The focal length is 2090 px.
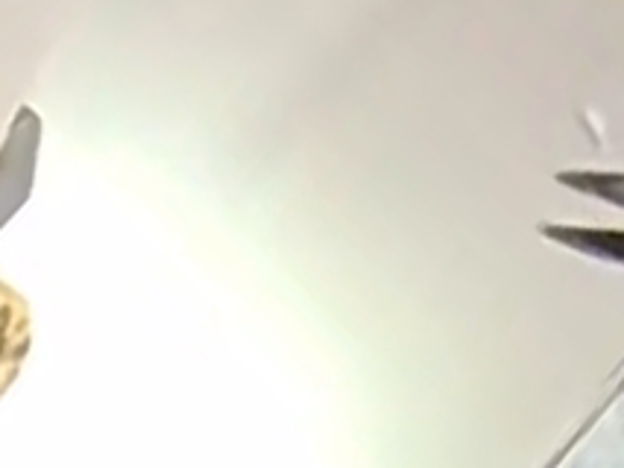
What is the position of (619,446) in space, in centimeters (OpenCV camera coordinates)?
(5.7, 3.9, 38.4)

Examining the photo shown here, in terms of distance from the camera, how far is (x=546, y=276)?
1.351 feet

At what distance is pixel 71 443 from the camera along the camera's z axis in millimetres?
384

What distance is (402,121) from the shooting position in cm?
43.7

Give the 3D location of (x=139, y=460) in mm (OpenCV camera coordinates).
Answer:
(-32, 42, 382)

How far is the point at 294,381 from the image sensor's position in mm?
392

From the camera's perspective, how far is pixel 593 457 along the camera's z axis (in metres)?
0.381

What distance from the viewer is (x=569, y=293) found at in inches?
16.06

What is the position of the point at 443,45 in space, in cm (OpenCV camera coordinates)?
(2.8, -4.0, 45.2)

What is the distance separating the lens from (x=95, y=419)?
0.387 meters

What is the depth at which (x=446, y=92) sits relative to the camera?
44.4 cm

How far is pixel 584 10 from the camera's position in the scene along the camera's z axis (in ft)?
1.506
